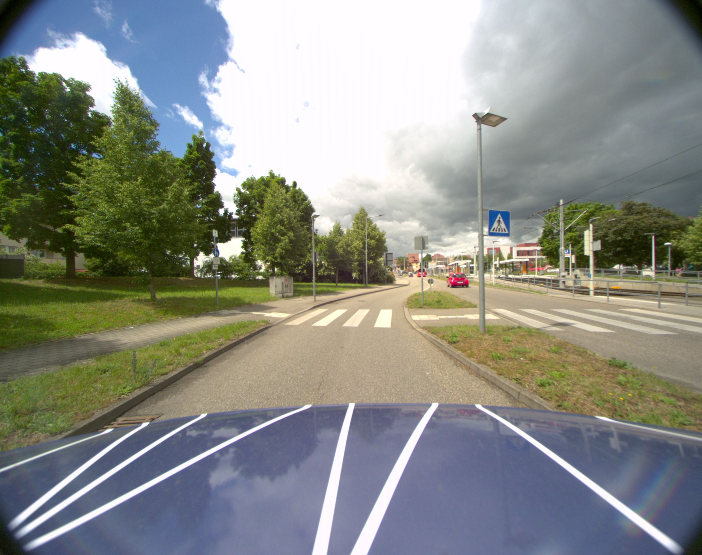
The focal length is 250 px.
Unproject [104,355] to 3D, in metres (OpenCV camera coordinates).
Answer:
(-5.24, 1.58, 5.21)

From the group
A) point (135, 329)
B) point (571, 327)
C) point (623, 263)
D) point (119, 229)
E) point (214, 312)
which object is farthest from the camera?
point (623, 263)

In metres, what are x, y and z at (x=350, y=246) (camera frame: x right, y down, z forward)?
(-0.22, -3.47, 25.48)

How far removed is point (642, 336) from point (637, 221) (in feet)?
118

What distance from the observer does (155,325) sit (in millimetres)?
8096

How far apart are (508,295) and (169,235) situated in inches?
745

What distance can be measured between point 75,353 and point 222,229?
1777 cm

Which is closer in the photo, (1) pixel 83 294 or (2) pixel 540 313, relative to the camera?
(2) pixel 540 313

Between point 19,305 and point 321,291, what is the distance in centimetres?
1478

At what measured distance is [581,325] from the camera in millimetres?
7277

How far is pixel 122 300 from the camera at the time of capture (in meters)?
11.2

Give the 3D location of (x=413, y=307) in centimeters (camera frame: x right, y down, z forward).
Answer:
(282, 128, 1143)

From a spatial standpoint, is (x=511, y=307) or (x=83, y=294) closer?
(x=511, y=307)

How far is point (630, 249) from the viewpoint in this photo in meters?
30.0

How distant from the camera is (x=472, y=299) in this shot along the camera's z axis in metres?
14.9

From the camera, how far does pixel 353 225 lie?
112 feet

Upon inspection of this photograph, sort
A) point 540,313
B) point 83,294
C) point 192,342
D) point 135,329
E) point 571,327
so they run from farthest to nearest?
point 83,294 → point 540,313 → point 135,329 → point 571,327 → point 192,342

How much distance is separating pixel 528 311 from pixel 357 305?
783 cm

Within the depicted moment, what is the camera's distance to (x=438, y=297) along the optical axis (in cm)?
1440

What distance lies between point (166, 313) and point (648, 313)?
1707cm

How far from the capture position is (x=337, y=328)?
795 cm

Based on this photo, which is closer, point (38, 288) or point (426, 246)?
point (426, 246)

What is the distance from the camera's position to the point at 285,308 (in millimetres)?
12323
